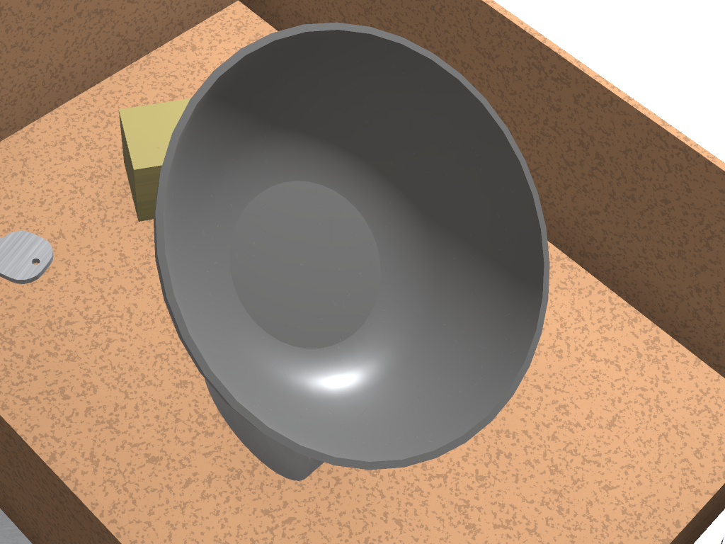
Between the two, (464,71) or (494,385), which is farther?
(464,71)

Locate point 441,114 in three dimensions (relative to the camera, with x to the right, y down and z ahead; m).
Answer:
(0.033, -0.067, 0.534)

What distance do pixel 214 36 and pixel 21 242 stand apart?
7.08 inches

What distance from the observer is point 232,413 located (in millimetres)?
565

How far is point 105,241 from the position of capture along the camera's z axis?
2.095ft

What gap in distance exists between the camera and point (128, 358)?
600mm

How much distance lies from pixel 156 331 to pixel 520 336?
187mm

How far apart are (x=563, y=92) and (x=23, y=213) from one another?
278 millimetres

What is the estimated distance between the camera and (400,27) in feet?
2.142

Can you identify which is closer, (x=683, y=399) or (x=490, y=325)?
(x=490, y=325)

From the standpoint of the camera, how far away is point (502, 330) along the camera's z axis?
1.736 feet

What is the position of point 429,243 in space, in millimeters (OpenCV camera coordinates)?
(29, -13, 551)

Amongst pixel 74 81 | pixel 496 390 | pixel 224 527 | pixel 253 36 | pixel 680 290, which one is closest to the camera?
pixel 496 390

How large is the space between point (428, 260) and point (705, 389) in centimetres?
16.7

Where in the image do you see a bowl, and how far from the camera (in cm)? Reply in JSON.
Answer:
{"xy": [351, 246], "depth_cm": 54.1}

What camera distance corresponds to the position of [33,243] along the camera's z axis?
24.81 inches

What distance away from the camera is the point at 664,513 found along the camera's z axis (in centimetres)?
57.6

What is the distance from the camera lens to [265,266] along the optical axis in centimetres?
51.9
